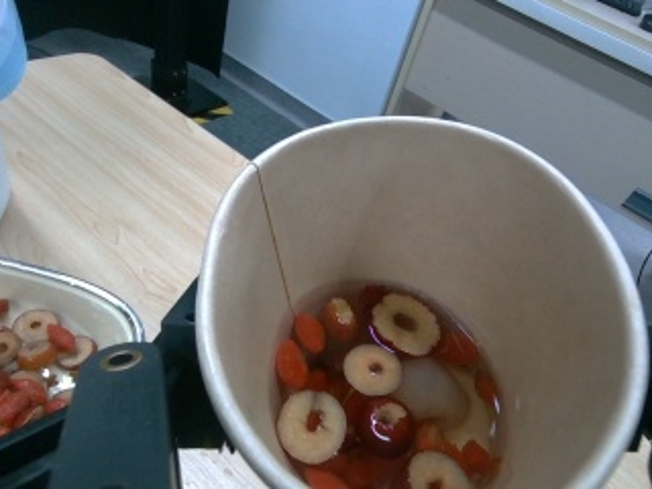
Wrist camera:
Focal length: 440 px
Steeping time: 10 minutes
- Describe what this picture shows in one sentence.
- A white paper cup with liquid, ring-shaped fruit slices and small red berries in it is seen from above near a wooden table, with a metal-rimmed container of similar pieces to the left.
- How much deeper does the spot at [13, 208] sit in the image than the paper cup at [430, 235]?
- Subtracting the depth of the paper cup at [430, 235] from that of the spot at [13, 208] gives 10.9 inches.
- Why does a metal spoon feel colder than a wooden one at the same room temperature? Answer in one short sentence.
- Metal conducts heat away from your hand faster than wood does.
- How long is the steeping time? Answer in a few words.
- 10 minutes
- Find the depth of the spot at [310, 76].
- The distance from the camera to the spot at [310, 76] is 65.4 inches.
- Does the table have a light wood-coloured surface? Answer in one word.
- Yes
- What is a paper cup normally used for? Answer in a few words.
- Holding drinks
